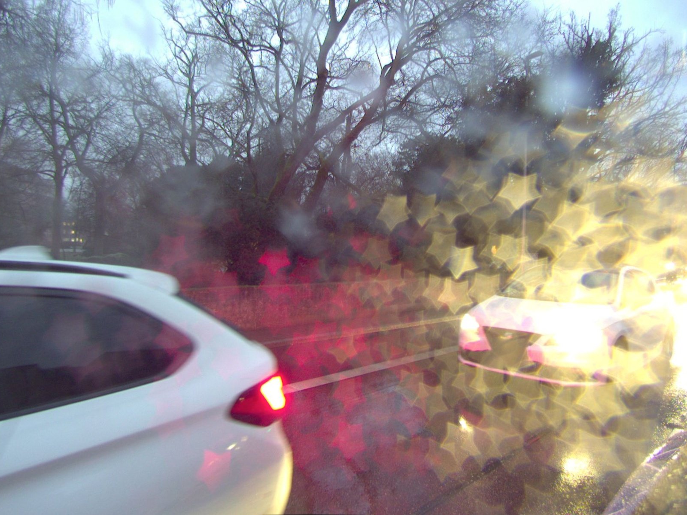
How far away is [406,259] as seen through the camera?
41.4ft

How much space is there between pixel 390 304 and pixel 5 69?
9.63 metres

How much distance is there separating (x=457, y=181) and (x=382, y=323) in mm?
7412

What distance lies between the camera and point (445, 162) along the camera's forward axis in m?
16.3

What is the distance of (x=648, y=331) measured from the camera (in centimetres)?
561

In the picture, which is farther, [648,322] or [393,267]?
[393,267]

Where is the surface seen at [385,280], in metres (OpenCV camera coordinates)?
(1.01, 0.54, 10.32)

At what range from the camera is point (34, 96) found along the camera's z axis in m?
1.26

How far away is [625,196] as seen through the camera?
31098 millimetres

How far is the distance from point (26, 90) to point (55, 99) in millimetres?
272

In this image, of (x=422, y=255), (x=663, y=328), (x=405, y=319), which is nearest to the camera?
(x=663, y=328)

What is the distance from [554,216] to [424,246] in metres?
8.42

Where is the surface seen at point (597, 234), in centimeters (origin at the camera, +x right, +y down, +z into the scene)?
(1476, -129, 2589)

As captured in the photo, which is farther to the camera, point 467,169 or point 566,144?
point 566,144

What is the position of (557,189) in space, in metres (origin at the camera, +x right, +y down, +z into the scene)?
(9.34, -2.88, 19.38)

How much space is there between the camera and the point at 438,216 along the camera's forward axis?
576 inches

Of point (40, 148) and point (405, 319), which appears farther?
point (40, 148)

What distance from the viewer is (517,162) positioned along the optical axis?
19803 mm

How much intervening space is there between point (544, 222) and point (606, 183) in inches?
462

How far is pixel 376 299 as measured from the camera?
33.0 feet

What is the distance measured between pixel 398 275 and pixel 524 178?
9.24m

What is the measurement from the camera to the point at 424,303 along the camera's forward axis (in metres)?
11.4

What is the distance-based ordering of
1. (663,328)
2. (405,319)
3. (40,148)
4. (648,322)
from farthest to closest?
1. (40,148)
2. (405,319)
3. (663,328)
4. (648,322)
